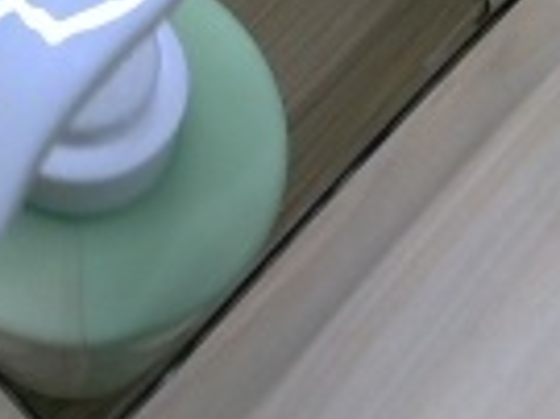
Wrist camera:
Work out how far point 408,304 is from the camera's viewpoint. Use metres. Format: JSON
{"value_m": 0.367}
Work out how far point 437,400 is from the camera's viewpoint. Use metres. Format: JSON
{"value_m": 0.360}
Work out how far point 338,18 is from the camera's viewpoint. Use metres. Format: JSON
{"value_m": 0.393}
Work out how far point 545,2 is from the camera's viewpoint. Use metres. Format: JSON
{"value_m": 0.416}
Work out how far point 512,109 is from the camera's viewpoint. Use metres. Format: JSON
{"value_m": 0.399}
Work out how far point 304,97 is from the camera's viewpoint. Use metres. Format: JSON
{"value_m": 0.381}
